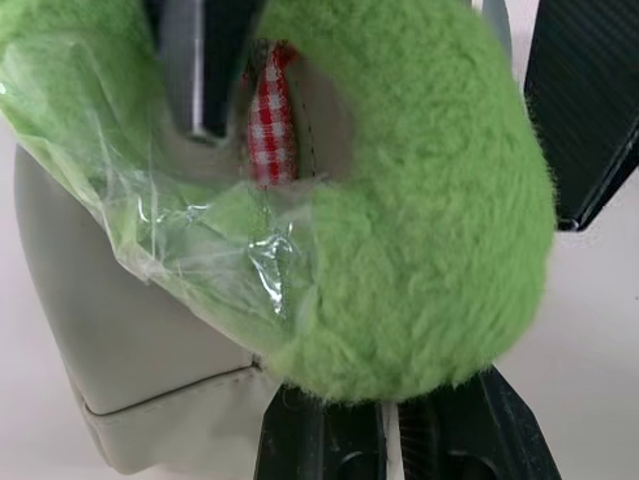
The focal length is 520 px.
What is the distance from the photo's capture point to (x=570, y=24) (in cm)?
9.9

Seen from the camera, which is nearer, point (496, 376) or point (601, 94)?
point (496, 376)

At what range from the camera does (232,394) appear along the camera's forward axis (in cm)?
12.3

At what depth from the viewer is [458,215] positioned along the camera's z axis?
0.175 ft

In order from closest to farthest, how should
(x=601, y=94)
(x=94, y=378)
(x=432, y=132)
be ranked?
(x=432, y=132)
(x=601, y=94)
(x=94, y=378)

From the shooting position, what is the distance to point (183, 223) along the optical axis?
0.216 feet

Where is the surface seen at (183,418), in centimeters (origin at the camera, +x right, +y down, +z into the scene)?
(-3.4, 4.5, 12.7)

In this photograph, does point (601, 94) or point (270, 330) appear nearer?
point (270, 330)

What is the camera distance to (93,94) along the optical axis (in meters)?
0.066

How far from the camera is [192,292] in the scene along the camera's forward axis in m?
0.063

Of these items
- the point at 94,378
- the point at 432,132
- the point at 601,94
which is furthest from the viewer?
the point at 94,378

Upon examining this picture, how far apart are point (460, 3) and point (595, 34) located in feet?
0.159

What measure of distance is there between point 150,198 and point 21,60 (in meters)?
0.023

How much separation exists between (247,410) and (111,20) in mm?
93

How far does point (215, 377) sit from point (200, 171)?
65 millimetres

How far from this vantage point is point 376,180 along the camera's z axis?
5.6 cm

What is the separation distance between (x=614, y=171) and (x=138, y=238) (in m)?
0.077

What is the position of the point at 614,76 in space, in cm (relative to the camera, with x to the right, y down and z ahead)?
(5.2, -2.9, 9.0)

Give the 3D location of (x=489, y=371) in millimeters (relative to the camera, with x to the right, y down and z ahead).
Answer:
(24, 18, 70)

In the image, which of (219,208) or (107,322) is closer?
(219,208)

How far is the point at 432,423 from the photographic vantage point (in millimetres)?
62

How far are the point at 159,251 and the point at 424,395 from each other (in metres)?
0.039

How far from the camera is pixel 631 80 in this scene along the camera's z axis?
87 mm
